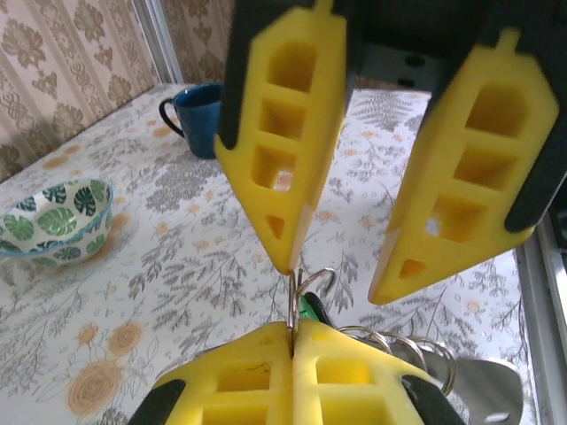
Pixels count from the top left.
Input: Is 20 centimeters more than the distance from the fingertips to the blue mug @ <198, 115>?
Output: no
Input: Is the patterned bowl @ <54, 229> positioned less than 23 centimeters from the arm's fingertips?
Output: no
